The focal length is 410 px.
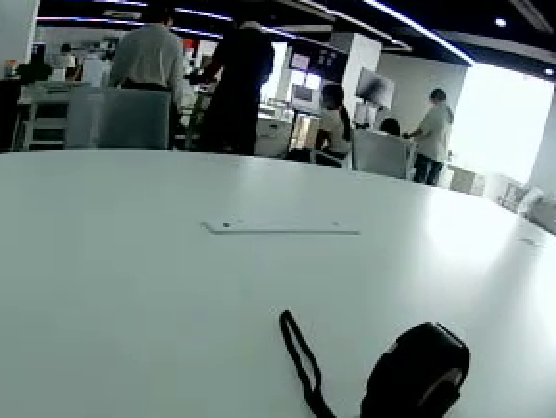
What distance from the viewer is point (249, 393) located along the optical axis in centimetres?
28.4

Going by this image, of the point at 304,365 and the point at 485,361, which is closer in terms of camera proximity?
the point at 304,365

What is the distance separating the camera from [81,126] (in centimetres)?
153.6

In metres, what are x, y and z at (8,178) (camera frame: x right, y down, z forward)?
(-0.538, -0.097, 0.693)

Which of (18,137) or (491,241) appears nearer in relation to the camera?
(491,241)

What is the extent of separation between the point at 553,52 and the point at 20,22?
682.8cm

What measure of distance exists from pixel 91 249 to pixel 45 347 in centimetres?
19.6

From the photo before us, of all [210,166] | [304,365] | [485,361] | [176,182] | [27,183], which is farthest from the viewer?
[210,166]

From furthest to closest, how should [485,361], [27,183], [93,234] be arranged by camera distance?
[27,183] > [93,234] > [485,361]

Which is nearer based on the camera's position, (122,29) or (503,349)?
(503,349)

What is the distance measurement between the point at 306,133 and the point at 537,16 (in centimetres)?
340.3

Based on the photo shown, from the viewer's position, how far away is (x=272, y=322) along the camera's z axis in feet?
1.275

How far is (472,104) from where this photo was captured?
6065mm

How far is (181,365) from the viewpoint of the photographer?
11.74 inches

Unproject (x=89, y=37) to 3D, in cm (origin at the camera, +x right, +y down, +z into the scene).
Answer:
(-307.7, -308.2, 592.1)

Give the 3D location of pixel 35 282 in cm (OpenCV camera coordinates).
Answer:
(-25.3, 6.2, 36.4)

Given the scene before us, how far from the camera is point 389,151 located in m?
1.848

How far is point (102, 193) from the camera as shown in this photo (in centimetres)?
67.6

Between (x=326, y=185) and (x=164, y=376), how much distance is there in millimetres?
889

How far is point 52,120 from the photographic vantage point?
2.623 m

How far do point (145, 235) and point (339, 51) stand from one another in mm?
3923

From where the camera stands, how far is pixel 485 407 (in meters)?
0.321

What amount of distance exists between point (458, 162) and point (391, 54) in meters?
2.625
